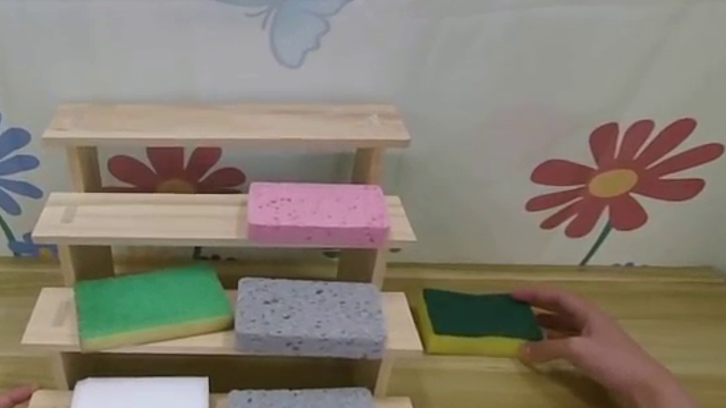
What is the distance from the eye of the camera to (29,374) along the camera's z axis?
543mm

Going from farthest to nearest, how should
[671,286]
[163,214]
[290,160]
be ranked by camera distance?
[671,286]
[290,160]
[163,214]

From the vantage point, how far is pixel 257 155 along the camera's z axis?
2.053ft

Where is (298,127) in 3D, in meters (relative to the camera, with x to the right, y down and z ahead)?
(-0.052, -0.069, 0.532)

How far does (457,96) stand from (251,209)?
0.230m

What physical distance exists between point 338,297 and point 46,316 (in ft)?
0.742

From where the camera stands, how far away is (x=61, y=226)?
465mm

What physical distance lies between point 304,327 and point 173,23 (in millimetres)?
290

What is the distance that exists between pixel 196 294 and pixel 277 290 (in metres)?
0.062

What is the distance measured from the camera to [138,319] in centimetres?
44.8

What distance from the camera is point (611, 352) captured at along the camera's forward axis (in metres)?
0.582

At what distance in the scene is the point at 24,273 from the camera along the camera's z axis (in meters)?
0.667

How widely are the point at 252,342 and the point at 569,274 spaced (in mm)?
441

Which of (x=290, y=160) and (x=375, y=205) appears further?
(x=290, y=160)

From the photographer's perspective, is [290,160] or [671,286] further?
[671,286]

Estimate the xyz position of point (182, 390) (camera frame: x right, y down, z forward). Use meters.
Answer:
(-0.126, 0.148, 0.444)

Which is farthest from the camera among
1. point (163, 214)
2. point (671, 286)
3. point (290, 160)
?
point (671, 286)

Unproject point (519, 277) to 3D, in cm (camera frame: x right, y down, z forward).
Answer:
(16.4, 8.9, 76.2)

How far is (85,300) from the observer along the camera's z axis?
1.502 ft

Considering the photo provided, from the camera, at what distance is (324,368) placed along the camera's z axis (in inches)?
24.24

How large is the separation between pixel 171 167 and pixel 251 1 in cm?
19.6

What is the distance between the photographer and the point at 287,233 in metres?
0.486
